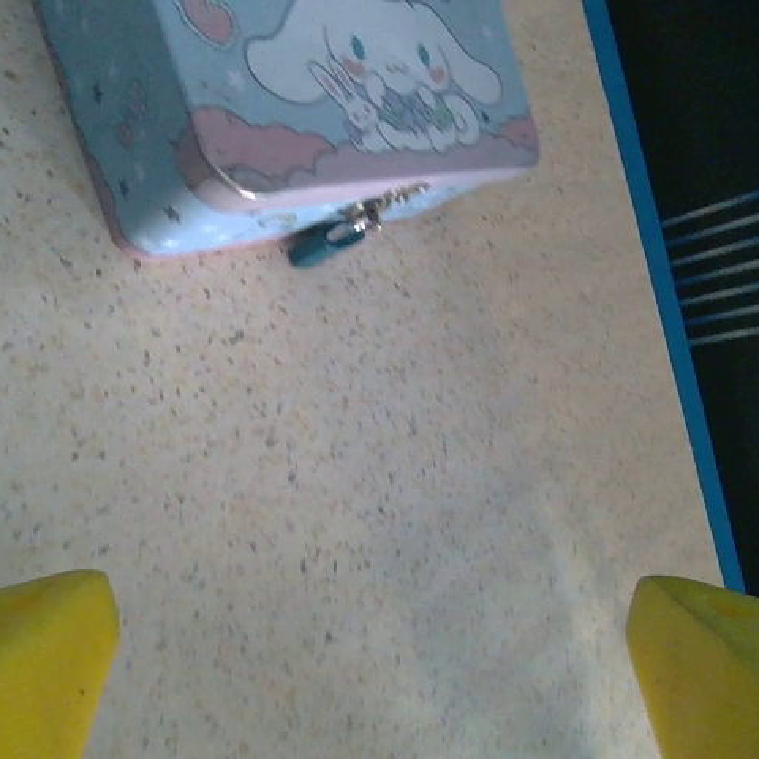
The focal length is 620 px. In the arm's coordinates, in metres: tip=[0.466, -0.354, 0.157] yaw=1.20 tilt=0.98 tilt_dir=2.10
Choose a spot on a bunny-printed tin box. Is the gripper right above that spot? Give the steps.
Bunny-printed tin box: at (241, 122)
Going straight down, the gripper lands at: (75, 560)
Error right in the image ≈ 0.007 m
Error up in the image ≈ 0.120 m
Image right, in the arm's axes = (cos(yaw), sin(yaw)) = (cos(1.20), sin(1.20)) = (0.362, 0.932)
Image up, in the arm's axes = (-sin(yaw), cos(yaw)) = (-0.932, 0.362)
Move = error right × image right + error up × image up = 0.007 × (0.362, 0.932) + 0.120 × (-0.932, 0.362) = (-0.109, 0.050) m
Goal = tip + move = (0.466, -0.354) + (-0.109, 0.050) = (0.357, -0.304) m
Length of the move = √((-0.109)² + 0.050²) = 0.120 m
Lined up (within 0.02 m)? 0.120 ≥ 0.02, so no
